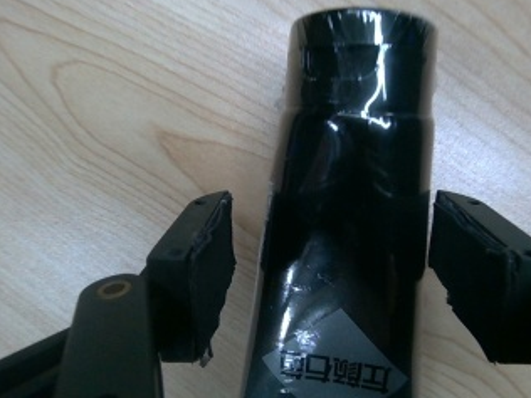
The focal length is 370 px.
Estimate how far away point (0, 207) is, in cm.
12.2
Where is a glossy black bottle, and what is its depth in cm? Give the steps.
Position in the image: (343, 247)
Edge pixels: (272, 198), (425, 215)
Size in the image = sqrt((425 - 272)^2 + (215 - 198)^2) = 154 px
Actual size: about 3.3 cm
Distance from the camera = focal length * actual size / size in the image = 370 * 3.3 / 154 = 7.9 cm
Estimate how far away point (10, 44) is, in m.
0.121
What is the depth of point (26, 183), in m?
0.122
